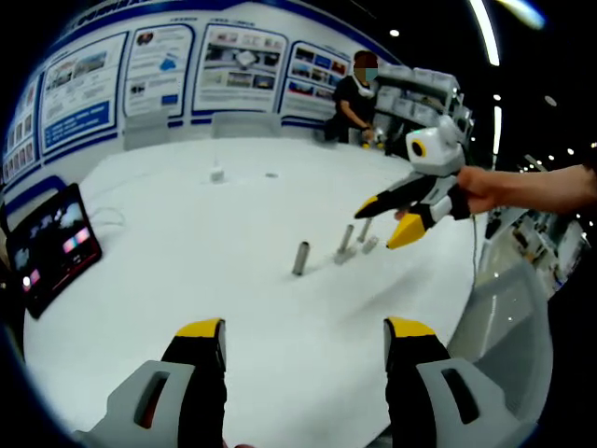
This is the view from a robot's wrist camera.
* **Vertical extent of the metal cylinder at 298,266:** 55 mm
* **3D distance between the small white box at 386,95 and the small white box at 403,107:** 331 mm
